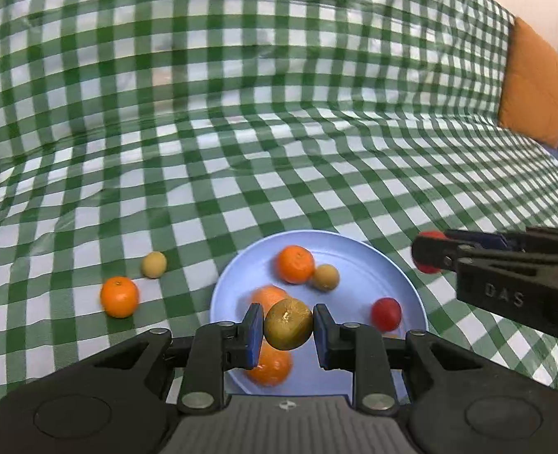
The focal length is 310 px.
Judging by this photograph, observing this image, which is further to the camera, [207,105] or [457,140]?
[457,140]

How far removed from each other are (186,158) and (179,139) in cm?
4.6

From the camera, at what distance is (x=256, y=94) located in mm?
525

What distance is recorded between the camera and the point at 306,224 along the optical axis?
0.358 meters

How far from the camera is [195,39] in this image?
1.378ft

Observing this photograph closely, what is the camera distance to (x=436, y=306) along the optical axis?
0.296 metres

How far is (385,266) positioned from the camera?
303mm

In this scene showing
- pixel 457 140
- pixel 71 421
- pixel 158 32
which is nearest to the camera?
pixel 71 421

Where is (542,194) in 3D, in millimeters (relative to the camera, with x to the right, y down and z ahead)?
(641, -86, 540)

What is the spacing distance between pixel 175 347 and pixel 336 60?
0.595 meters

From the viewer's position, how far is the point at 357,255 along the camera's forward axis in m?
0.316

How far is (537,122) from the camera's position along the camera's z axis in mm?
737

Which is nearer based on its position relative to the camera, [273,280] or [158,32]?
[273,280]

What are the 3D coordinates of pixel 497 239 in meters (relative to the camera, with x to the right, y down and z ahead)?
(0.139, 0.007, 0.160)

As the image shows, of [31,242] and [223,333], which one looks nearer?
[223,333]

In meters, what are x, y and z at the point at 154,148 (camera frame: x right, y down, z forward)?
(-0.187, -0.118, 0.425)

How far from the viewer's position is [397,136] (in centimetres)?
55.7

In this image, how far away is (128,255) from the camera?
29.7cm

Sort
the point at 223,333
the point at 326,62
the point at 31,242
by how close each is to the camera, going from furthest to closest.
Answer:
the point at 326,62 > the point at 31,242 > the point at 223,333

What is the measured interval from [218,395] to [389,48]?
2.287ft

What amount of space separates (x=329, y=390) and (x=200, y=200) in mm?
255

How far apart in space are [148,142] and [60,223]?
0.633 ft
